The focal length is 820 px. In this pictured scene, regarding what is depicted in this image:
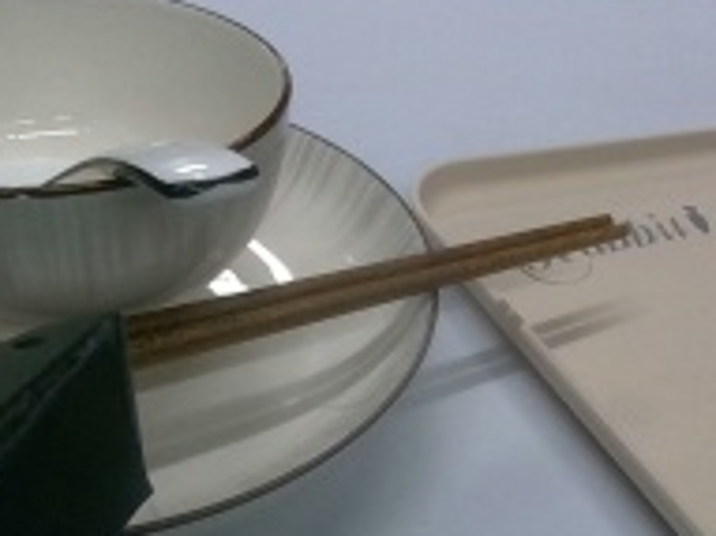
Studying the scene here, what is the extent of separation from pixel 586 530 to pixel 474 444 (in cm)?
3.6

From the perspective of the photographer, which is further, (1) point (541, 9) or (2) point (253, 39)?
(1) point (541, 9)

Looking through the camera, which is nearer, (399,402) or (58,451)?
(58,451)

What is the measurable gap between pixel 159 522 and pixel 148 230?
57mm

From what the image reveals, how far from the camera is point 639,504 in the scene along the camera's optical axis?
0.674ft

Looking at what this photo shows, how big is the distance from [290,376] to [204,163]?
0.089 meters

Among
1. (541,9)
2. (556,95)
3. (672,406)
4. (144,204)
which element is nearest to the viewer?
(144,204)

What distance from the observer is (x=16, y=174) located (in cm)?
23.6

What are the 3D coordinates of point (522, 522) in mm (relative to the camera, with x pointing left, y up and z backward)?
(-41, -63, -196)

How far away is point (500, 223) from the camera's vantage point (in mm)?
300

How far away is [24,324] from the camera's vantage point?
0.180 metres

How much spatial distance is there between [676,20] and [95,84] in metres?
0.437

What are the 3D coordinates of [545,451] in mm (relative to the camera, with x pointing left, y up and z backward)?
(-51, -50, -216)

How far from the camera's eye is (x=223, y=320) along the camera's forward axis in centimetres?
18.7

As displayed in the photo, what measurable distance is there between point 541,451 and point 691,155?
209mm

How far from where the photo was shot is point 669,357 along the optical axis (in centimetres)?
25.0

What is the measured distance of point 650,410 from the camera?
0.230 meters

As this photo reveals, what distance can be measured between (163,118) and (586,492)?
0.156 metres

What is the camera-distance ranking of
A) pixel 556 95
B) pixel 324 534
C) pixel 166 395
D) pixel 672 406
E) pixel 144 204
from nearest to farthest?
pixel 144 204 < pixel 324 534 < pixel 166 395 < pixel 672 406 < pixel 556 95

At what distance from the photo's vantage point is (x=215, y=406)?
8.17 inches

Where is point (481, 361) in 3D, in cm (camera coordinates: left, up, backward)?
(-3.7, -2.8, -24.1)

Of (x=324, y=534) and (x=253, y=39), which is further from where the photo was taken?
(x=253, y=39)

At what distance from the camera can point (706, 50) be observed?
0.501 m
